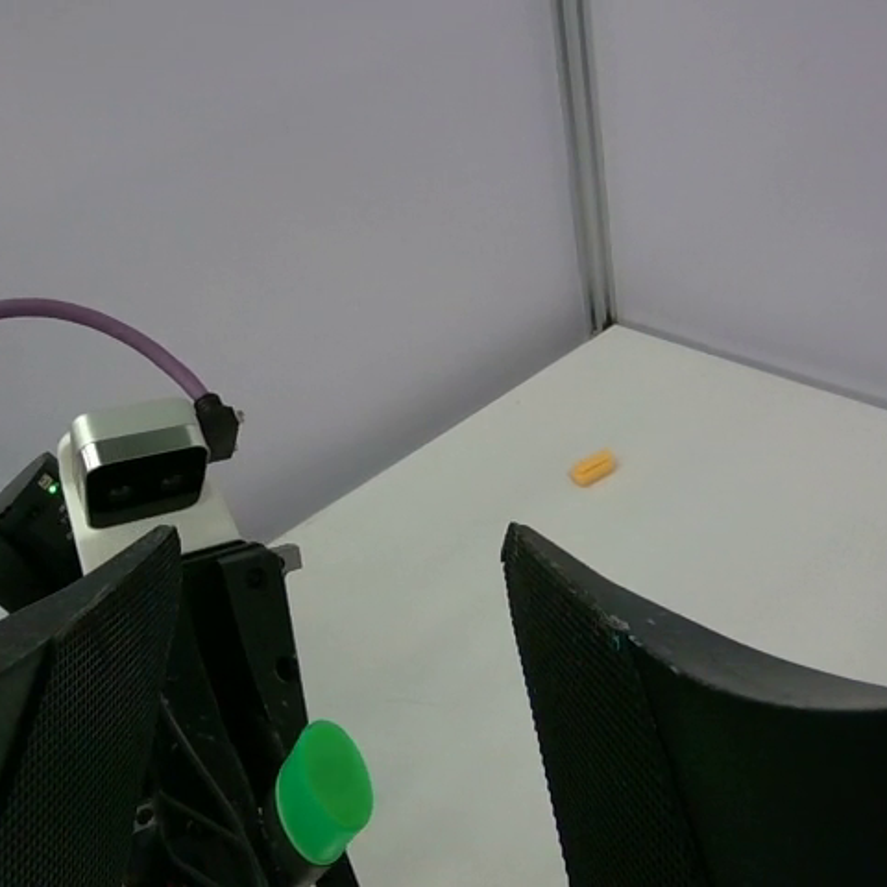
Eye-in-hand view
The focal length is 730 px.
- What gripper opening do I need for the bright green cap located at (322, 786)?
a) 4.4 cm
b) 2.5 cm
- b
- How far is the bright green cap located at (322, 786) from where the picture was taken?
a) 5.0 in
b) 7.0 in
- b
